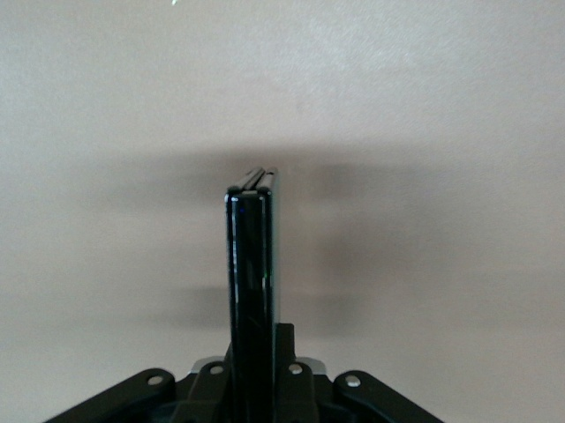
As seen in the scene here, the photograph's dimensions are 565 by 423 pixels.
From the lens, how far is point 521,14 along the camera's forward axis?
15.5 centimetres

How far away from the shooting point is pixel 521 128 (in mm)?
169

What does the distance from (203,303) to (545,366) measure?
0.211m

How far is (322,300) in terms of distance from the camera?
0.202 meters

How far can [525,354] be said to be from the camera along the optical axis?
0.205 m

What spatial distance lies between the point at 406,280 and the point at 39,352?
241mm

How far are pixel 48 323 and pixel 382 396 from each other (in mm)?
217

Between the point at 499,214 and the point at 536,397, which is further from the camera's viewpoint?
the point at 536,397

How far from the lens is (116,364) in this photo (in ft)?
0.737

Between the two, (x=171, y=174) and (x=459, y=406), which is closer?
(x=171, y=174)

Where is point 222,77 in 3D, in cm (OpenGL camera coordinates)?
(-3.2, 6.9, -17.0)

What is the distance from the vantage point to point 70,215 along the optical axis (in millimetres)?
196

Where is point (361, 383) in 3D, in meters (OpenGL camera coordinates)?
(0.024, -0.053, -0.107)

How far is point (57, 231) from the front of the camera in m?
0.200

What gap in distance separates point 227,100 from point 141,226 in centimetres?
8.6

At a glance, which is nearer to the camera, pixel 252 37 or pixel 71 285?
pixel 252 37

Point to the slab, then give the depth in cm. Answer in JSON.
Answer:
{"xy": [253, 265], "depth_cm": 9.2}

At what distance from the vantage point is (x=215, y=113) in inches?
6.90
